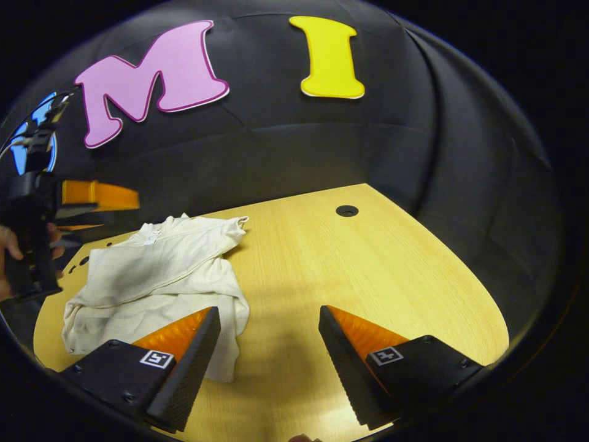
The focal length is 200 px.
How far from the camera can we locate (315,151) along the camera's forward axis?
0.471 meters

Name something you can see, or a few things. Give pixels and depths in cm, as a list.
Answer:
- light wooden table (359, 269): 30.8 cm
- cream-white cloth garment (157, 275): 30.6 cm

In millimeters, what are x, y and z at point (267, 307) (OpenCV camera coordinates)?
(-36, 144, 260)

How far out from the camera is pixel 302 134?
16.74 inches

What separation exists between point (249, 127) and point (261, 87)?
0.365 feet

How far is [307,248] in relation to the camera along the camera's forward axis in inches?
14.46

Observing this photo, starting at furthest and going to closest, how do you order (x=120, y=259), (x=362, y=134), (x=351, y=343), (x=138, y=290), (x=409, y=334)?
(x=362, y=134) > (x=120, y=259) > (x=138, y=290) > (x=409, y=334) > (x=351, y=343)

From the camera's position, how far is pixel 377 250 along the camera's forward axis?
0.341 metres

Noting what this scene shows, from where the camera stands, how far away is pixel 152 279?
0.295 metres

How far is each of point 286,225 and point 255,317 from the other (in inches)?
9.67

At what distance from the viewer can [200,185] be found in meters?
0.453

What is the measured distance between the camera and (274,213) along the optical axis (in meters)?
0.493

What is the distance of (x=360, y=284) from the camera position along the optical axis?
0.922 ft

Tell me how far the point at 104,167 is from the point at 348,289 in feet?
2.019

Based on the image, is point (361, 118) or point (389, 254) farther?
point (361, 118)

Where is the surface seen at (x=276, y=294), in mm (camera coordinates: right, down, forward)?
(-25, 128, 280)

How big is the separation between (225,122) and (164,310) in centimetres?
43.0

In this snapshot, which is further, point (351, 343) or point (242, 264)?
point (242, 264)
